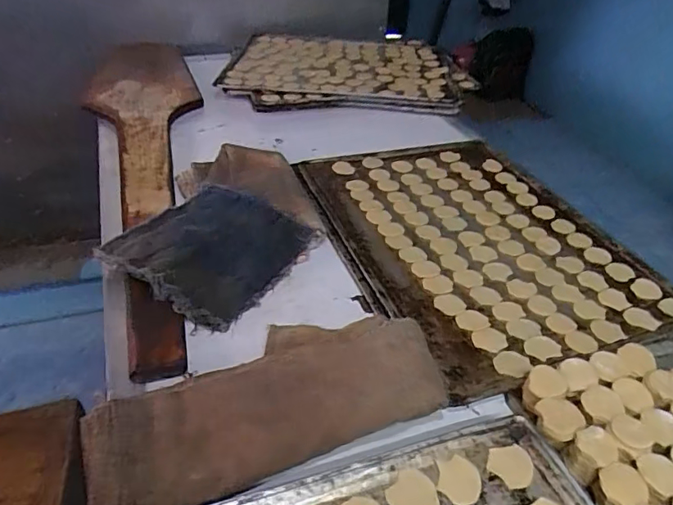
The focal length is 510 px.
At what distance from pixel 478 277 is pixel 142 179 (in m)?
0.446

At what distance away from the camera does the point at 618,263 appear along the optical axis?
601 millimetres

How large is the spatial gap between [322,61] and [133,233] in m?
0.632

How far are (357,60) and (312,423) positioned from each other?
0.855m

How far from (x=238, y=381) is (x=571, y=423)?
0.268m

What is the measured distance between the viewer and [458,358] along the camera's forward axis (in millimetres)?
478

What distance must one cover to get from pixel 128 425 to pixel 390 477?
19.7cm

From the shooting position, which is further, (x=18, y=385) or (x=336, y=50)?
(x=18, y=385)

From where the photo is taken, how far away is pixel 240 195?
0.624 metres

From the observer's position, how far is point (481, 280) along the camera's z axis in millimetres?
575

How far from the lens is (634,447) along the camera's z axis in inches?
14.86

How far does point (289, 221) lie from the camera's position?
61.0cm

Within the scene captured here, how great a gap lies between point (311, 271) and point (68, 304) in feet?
3.607

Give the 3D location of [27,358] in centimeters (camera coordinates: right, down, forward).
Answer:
(-85.6, 29.2, 146.5)

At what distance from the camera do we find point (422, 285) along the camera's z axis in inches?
22.15

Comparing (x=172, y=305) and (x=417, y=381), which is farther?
(x=172, y=305)

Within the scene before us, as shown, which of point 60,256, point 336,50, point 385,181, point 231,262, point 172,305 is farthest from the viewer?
point 60,256

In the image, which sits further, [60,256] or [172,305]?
[60,256]

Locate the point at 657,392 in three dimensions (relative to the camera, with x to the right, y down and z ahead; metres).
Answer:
(0.272, 0.119, 0.419)

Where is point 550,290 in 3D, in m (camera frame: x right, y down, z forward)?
(0.243, 0.043, 0.565)

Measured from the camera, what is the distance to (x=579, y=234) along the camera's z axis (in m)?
0.645

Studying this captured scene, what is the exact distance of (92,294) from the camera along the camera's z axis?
1404mm

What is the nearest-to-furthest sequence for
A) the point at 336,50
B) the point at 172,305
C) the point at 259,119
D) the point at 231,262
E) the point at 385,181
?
the point at 172,305, the point at 231,262, the point at 385,181, the point at 259,119, the point at 336,50
